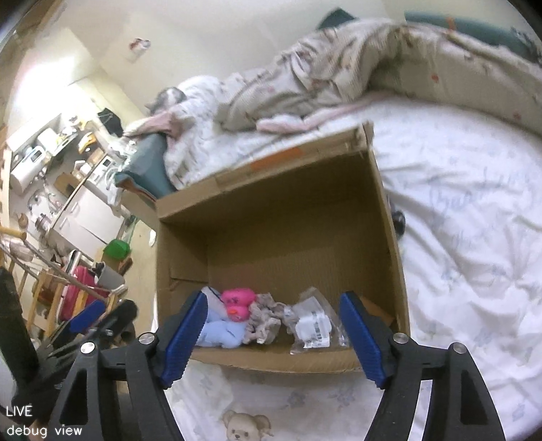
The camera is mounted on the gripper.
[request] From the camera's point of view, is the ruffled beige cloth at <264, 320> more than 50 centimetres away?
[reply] Nope
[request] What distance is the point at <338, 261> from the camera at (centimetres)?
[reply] Approx. 26.1 centimetres
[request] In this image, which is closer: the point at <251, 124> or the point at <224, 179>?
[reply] The point at <224, 179>
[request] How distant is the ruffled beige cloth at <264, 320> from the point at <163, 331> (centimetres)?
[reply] Approx. 18.2 centimetres
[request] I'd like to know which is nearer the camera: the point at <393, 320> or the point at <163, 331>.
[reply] The point at <163, 331>
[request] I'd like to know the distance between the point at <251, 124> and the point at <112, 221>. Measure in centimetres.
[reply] Approx. 251.7 centimetres
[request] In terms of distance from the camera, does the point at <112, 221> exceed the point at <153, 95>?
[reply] Yep
